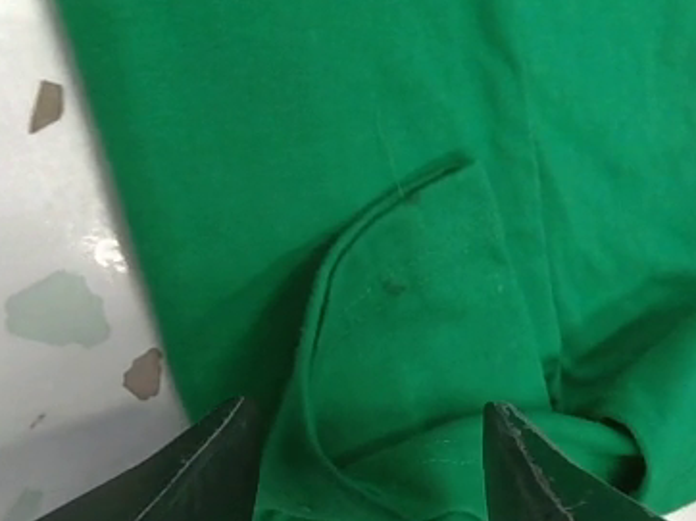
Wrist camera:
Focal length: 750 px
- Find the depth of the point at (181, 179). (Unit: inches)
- ~6.2 inches
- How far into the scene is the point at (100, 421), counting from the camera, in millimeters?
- ~158 millimeters
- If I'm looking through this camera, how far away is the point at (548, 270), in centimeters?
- ~22.2 centimeters
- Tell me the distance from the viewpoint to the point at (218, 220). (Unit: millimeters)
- ~164 millimeters
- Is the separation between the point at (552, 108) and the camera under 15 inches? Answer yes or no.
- yes
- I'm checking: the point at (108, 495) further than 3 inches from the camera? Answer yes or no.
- yes
